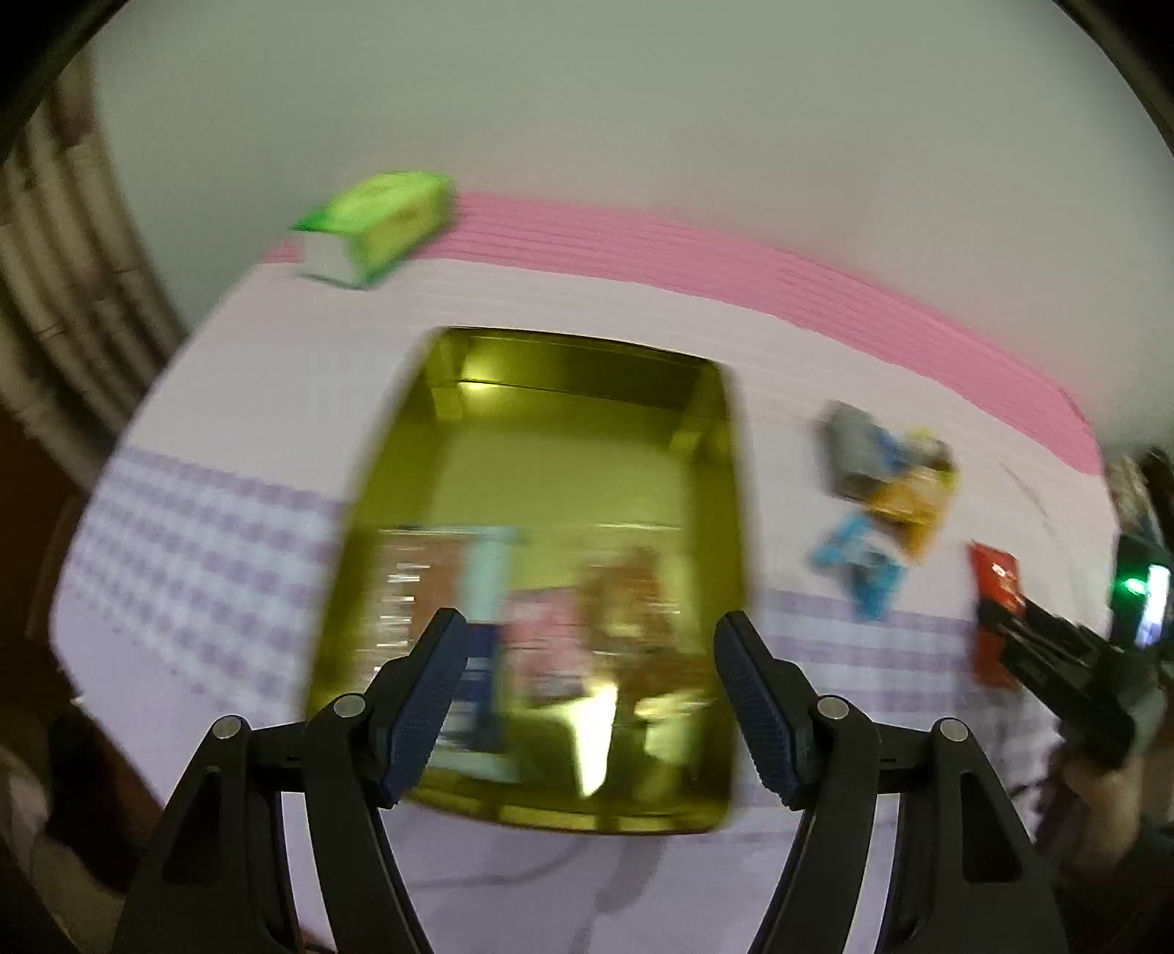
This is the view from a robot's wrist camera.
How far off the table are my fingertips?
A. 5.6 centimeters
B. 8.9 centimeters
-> B. 8.9 centimeters
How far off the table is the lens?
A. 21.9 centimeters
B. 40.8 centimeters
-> A. 21.9 centimeters
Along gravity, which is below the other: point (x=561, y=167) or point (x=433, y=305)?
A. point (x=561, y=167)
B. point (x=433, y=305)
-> B. point (x=433, y=305)
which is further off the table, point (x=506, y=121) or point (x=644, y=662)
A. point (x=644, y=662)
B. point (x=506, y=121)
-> B. point (x=506, y=121)
